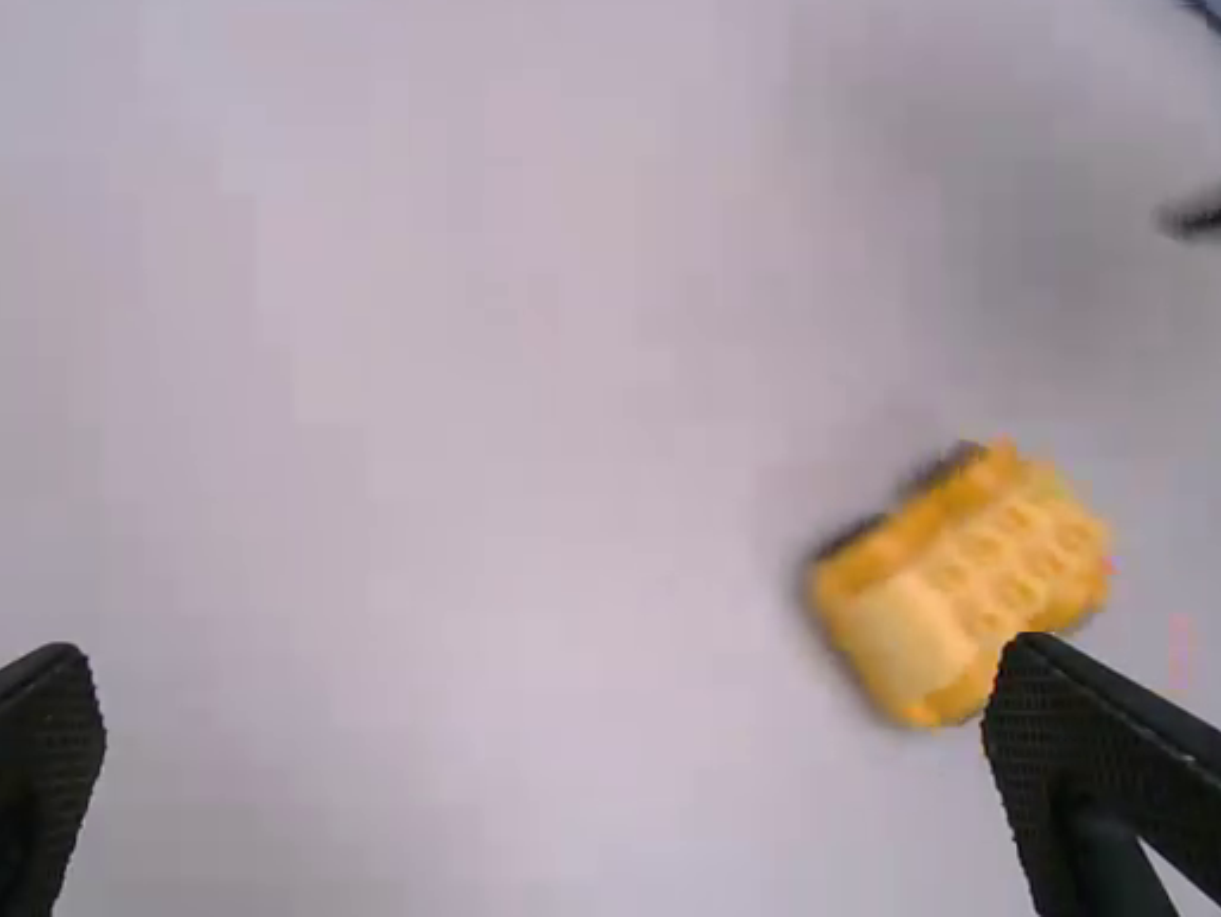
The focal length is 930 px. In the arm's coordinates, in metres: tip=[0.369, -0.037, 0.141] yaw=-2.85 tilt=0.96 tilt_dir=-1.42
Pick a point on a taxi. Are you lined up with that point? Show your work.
Taxi: at (968, 580)
Spot straight below the gripper: (421, 793)
Gap right in the picture ≈ 0.156 m
Gap up in the picture ≈ 0.056 m
Picture right, in the arm's axes = (cos(yaw), sin(yaw)) = (cos(-2.85), sin(-2.85)) = (-0.958, -0.287)
Picture up, in the arm's axes = (-sin(yaw), cos(yaw)) = (0.287, -0.958)
Move = gap right * picture right + gap up * picture up = 0.156 * (-0.958, -0.287) + 0.056 * (0.287, -0.958) = (-0.133, -0.098) m
Goal = tip + move = (0.369, -0.037) + (-0.133, -0.098) = (0.236, -0.135) m
Length of the move = sqrt((-0.133)^2 + (-0.098)^2) = 0.165 m
Lined up (within 0.02 m)? 0.165 >= 0.02, so no
